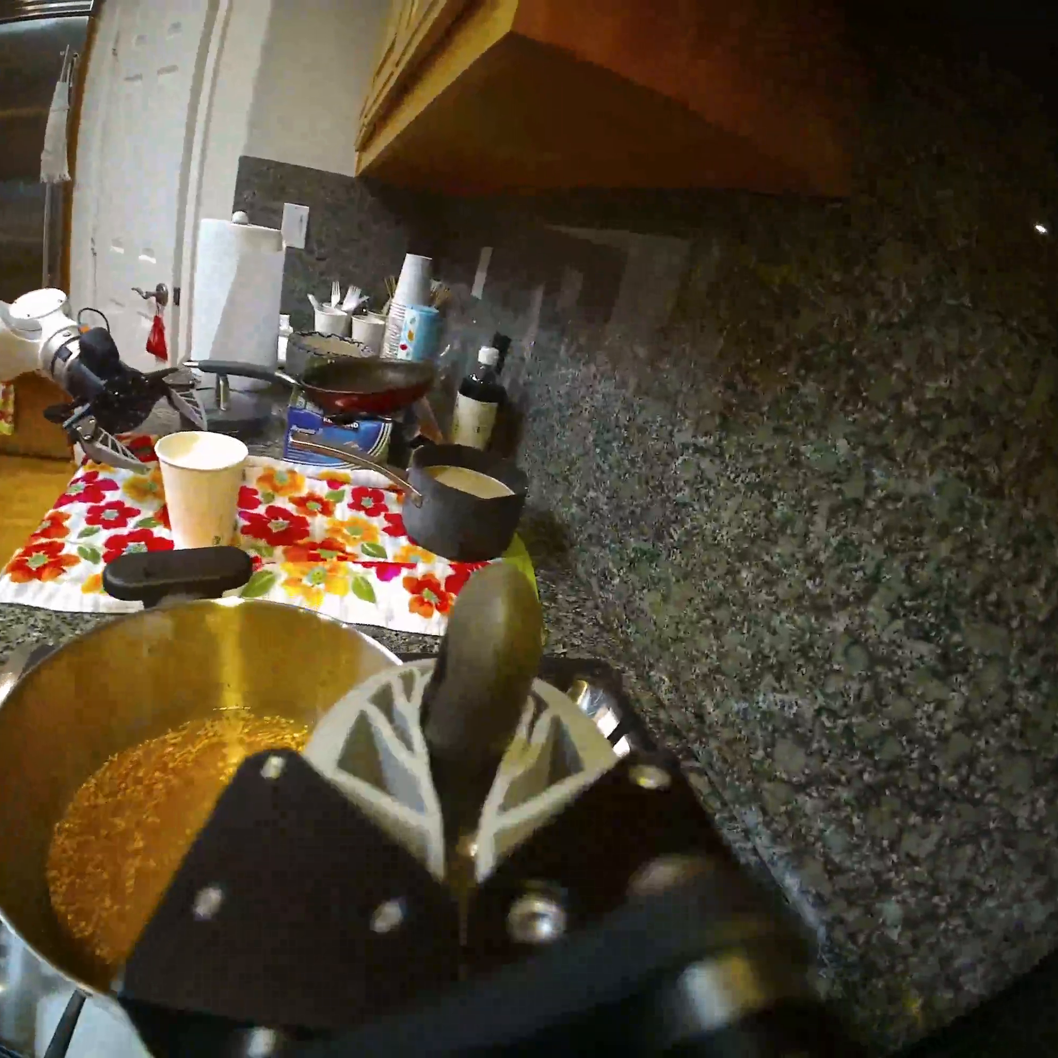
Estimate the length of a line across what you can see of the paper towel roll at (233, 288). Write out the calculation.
Actual size: about 15.1 cm
Edges: (193, 286), (280, 292)
Size in the image = sqrt((280 - 193)^2 + (292 - 286)^2) = 87 px
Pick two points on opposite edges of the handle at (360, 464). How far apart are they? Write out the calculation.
Actual size: about 16.6 cm
Edges: (289, 431), (421, 494)
Size in the image = sqrt((421 - 289)^2 + (494 - 431)^2) = 146 px
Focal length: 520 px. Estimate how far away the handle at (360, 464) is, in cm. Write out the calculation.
Distance from the camera = focal length * actual size / size in the image = 520 * 16.6 / 146 = 59.1 cm
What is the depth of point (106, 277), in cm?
167.6
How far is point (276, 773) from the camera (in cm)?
7.6
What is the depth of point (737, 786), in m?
0.391
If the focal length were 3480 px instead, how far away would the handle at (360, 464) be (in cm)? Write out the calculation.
Distance from the camera = focal length * actual size / size in the image = 3480 * 16.6 / 146 = 395.7 cm
